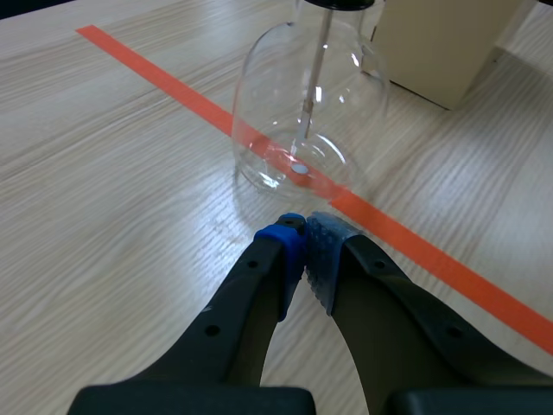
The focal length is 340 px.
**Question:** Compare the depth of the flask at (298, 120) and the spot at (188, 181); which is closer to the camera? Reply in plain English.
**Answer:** Of the two, the flask at (298, 120) and the spot at (188, 181), the one nearest the camera is the flask at (298, 120).

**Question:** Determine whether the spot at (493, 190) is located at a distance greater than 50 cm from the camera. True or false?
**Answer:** false

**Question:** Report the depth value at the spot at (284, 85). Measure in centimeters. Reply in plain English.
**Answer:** From the viewpoint of this photo, the spot at (284, 85) is 16.9 cm away.

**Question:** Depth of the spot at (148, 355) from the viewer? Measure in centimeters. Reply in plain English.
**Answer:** The camera is separated from the spot at (148, 355) by 16.3 cm.

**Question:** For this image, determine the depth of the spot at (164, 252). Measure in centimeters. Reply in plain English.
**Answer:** The camera is separated from the spot at (164, 252) by 19.7 cm.

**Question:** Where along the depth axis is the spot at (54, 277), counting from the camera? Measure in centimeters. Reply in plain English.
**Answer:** The distance from the camera to the spot at (54, 277) is 18.2 cm.

